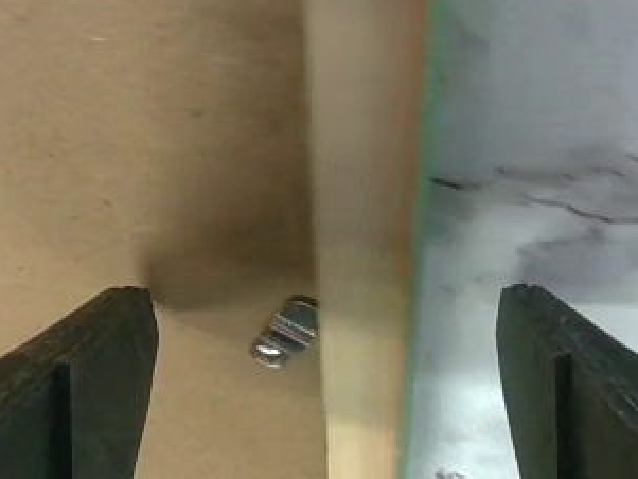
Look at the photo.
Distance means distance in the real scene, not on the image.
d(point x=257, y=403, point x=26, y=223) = 2.4 inches
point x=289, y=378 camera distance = 7.0 inches
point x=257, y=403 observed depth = 7.3 inches
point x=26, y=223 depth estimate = 6.4 inches
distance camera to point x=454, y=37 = 4.7 inches
